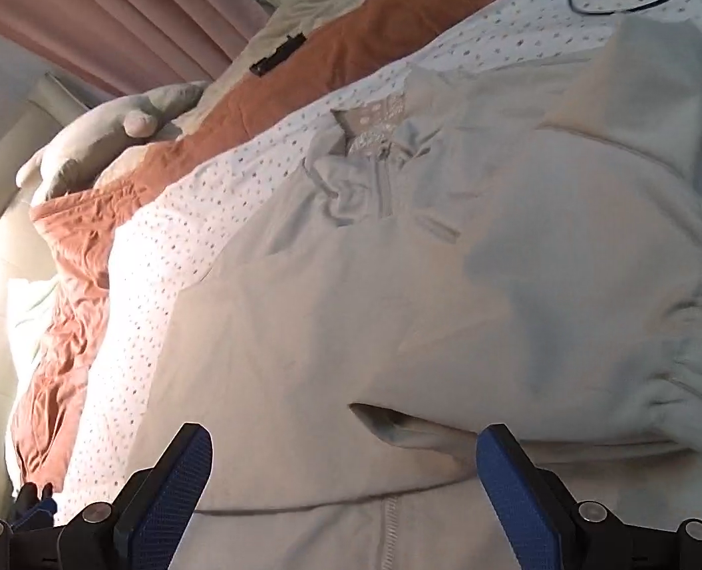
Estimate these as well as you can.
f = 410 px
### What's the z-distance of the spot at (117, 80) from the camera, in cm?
That's 127.2 cm.

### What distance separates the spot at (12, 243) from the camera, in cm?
Looks like 107.4 cm.

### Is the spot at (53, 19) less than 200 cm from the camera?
Yes.

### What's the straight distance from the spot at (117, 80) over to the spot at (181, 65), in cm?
~31.1 cm

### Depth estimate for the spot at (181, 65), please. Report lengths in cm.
121.2 cm, roughly.

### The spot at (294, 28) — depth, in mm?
Around 937 mm.

